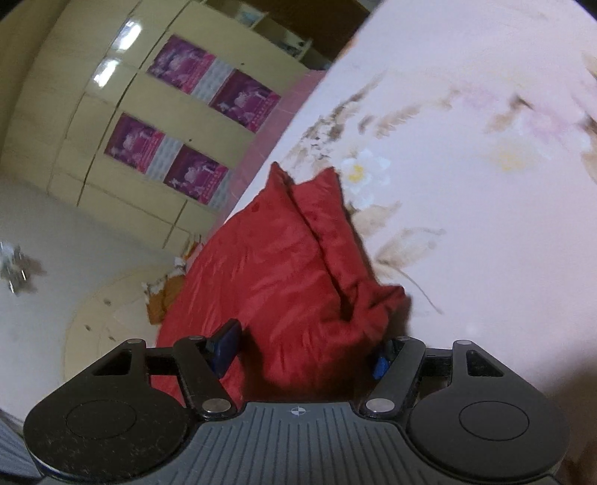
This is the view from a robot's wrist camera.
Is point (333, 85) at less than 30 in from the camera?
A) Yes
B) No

A

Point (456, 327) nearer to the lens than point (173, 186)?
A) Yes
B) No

A

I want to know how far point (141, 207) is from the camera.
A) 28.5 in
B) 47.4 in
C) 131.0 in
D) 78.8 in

D

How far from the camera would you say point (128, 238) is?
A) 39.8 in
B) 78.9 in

B

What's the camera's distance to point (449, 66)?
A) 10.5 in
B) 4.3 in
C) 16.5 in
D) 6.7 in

D

